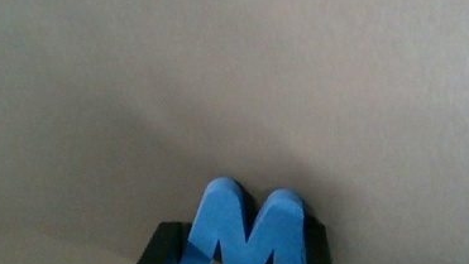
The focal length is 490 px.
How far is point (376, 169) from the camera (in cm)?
14.9
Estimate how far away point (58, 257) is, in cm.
16.1
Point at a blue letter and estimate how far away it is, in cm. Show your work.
Position in the image: (219, 224)
Endpoints: (193, 225), (304, 245)
Span in the image = √((304 - 193)² + (245 - 225)²) = 113 px
Physical span ≈ 3.3 cm
Distance = focal length × physical span / span in the image = 490 × 3.3 / 113 = 14.3 cm
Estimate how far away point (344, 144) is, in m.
0.149
